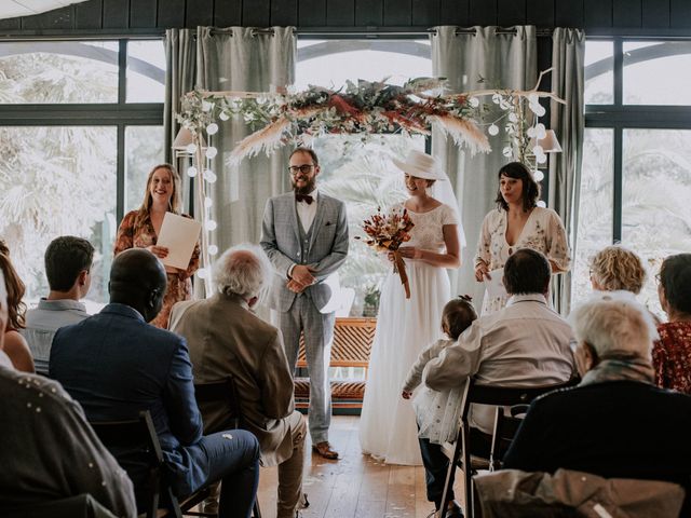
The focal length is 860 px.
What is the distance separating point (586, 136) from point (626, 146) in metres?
0.34

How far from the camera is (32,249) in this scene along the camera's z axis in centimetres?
723

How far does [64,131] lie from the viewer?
723 cm

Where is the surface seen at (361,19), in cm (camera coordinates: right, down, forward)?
(13, -193, 693)

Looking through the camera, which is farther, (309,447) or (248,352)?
(309,447)

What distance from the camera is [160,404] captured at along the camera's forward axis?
2586mm

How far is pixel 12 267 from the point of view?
2926 mm

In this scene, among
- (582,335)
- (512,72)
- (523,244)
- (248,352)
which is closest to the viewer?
(582,335)

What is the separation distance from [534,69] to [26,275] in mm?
4522

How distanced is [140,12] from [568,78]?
3483mm

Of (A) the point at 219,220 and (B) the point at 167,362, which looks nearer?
(B) the point at 167,362

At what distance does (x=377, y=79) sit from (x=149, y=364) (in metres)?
4.82

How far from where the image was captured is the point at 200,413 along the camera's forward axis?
2967 mm

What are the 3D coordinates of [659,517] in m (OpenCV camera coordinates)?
(0.71, 0.59, 1.95)

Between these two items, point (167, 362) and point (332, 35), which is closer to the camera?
point (167, 362)

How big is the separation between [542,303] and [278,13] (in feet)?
14.5

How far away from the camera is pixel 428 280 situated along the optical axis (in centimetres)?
514

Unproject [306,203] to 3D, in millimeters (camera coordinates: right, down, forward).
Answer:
(-242, -342, 5281)

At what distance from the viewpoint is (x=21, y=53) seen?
23.8 ft

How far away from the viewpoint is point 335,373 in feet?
22.9

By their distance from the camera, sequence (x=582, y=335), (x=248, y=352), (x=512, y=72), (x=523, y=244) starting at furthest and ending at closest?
(x=512, y=72) > (x=523, y=244) > (x=248, y=352) > (x=582, y=335)

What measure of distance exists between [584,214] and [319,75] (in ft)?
8.03

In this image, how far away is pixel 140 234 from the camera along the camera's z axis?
5121 millimetres
